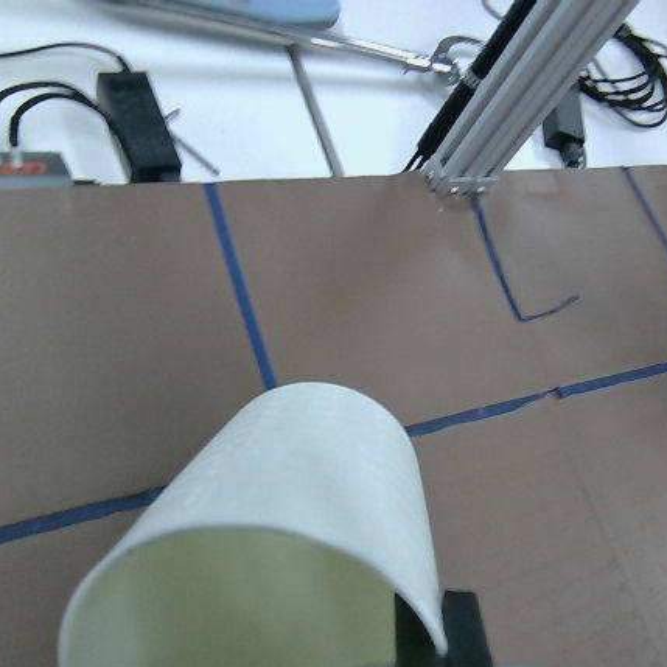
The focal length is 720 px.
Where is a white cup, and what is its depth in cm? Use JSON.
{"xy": [252, 583], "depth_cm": 19.9}
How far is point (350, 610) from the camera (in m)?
0.193
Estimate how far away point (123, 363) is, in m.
0.484
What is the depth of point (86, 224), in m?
0.516
